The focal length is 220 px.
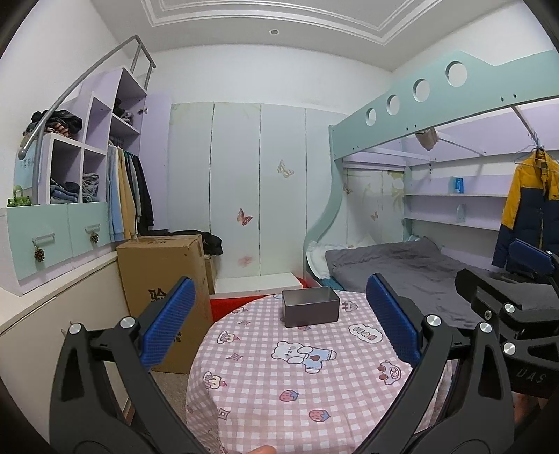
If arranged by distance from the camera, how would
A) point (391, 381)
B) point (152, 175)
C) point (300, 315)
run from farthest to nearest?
point (152, 175), point (300, 315), point (391, 381)

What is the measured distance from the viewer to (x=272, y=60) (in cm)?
165.7

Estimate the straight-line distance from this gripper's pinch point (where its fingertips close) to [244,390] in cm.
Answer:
30.8

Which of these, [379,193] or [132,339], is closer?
[132,339]

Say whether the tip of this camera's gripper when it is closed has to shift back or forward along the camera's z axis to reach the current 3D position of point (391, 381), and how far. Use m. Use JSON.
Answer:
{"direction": "forward", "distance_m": 0.129}

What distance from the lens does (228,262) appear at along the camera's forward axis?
1681 mm

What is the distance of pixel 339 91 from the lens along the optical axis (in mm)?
1820

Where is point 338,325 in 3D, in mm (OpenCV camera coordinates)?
(144, 278, 482)

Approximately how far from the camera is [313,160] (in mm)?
1777

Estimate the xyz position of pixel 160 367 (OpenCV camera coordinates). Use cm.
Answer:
(-73.2, 92.4, 90.9)

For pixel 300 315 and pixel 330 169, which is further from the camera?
pixel 330 169

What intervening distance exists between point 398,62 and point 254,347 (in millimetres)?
2797

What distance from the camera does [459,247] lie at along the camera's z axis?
134.5 cm

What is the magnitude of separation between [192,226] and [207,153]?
589mm

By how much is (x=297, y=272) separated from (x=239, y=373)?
152.6 centimetres

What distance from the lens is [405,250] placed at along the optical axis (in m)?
1.555

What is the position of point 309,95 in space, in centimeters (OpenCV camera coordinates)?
(25.9, -109.5, 175.5)

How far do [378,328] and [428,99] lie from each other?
95.6 centimetres

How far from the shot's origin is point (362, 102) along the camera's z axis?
74.11 inches

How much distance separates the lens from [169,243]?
3.190 ft

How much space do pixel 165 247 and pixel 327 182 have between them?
54.40 inches

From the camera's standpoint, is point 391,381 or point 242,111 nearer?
point 391,381

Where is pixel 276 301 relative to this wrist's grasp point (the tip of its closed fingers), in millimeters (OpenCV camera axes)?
(-13, 234, 509)

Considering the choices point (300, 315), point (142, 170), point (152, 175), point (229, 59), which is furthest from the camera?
point (229, 59)

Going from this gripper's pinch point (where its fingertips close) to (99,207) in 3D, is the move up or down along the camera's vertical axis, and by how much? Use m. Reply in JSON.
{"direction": "up", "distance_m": 0.078}

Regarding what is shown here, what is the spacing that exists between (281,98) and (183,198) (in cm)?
118.1

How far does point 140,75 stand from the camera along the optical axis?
136.5 centimetres
